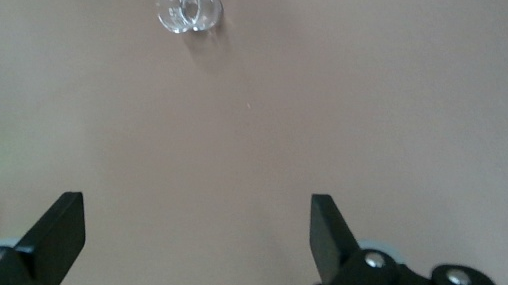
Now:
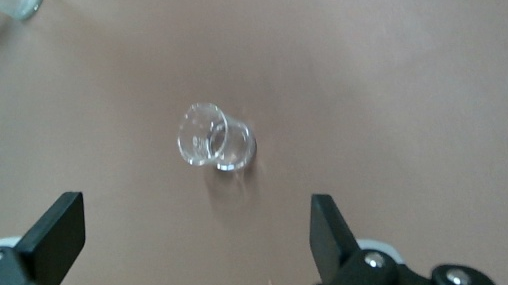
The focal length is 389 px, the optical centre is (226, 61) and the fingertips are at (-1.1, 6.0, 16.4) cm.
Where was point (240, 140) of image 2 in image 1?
[209, 4]
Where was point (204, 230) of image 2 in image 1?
[191, 78]
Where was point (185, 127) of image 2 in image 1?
[161, 3]
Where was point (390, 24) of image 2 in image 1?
out of view
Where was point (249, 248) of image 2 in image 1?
[229, 84]
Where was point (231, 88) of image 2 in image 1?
out of view
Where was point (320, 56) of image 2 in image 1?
out of view
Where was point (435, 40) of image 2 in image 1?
out of view
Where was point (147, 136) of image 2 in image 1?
[122, 12]
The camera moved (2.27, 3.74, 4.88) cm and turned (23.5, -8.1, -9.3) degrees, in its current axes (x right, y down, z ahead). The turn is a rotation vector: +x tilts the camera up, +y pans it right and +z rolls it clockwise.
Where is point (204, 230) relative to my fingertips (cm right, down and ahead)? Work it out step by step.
Same point in image 1: (191, 78)
Lens distortion: small
Corrected for the turn = (191, 78) rotated by (-23.5, 8.1, 9.3) degrees = (229, 248)
Parallax in x = 229 - 204 = 25 px
Pixels from centre = 229 - 226 = 3 px
Depth = (focal length · move right - pixels from centre · move ahead) / parallax = (389 · 2.27 - 3 · 4.88) / 25 = (883.03 - 14.64) / 25 = 868.39 / 25 = 34.7 cm
Right of the camera = (x - centre x) · depth / focal length = (204 - 226) · 34.7 / 389 = -2.0 cm
Down from the camera = (y - centre y) · depth / focal length = (230 - 61) · 34.7 / 389 = 15.1 cm
Offset = (right, down, depth) - fingertips = (-2.0, 15.1, 34.7) - (-1.1, 6.0, 16.4) = (-0.9, 9.1, 18.3) cm
Between the fingers? no
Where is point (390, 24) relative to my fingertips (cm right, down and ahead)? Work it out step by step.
Same point in image 1: out of view, so can't triangulate
Depth ≈ 33.3 cm
Right of the camera = (x - centre x) · depth / focal length = (390 - 226) · 33.3 / 389 = 14.0 cm
Down from the camera = (y - centre y) · depth / focal length = (24 - 61) · 33.3 / 389 = -3.2 cm
Offset = (right, down, depth) - fingertips = (14.0, -3.2, 33.3) - (-1.1, 6.0, 16.4) = (15.1, -9.2, 16.9) cm
Between the fingers? no
